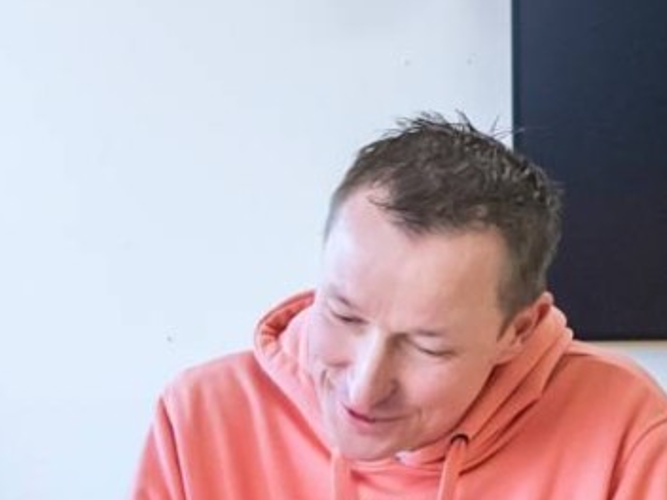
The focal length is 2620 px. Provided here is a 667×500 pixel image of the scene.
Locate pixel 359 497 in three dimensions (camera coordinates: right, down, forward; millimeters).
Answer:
(21, 193, 2091)

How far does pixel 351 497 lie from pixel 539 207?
277 millimetres

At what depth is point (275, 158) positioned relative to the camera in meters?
3.86

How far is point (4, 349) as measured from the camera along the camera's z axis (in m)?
3.94

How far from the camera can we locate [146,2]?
3871 mm

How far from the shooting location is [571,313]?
147 inches

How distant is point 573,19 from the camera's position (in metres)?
3.69

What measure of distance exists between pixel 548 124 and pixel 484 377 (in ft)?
5.73

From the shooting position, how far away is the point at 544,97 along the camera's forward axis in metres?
3.71

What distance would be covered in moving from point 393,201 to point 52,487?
2111mm

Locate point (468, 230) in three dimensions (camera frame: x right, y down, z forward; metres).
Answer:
(0.10, -0.01, 1.92)

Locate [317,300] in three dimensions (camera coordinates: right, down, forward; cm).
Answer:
(-1, 4, 198)

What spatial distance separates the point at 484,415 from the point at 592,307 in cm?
169

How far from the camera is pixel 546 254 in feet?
6.60

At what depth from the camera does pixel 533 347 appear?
2.06 m

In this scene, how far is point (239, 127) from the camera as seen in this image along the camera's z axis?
3.86 metres
